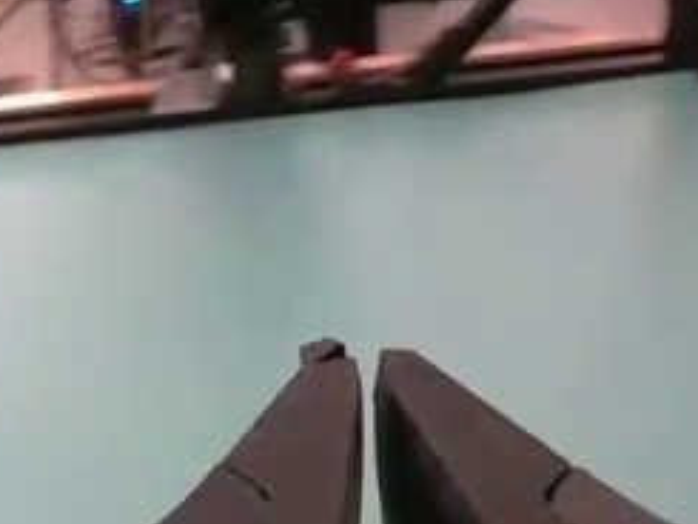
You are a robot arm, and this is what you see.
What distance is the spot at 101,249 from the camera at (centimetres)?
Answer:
Estimated at 50.1 centimetres.
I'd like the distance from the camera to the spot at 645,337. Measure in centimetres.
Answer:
39.8 centimetres, roughly.
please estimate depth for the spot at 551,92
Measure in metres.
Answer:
0.675 metres from the camera.
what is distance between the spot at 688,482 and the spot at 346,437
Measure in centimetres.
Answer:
Estimated: 28.0 centimetres.
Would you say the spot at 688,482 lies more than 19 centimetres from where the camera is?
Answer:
yes
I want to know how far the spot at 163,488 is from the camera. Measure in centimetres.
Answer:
Depth: 33.9 centimetres.
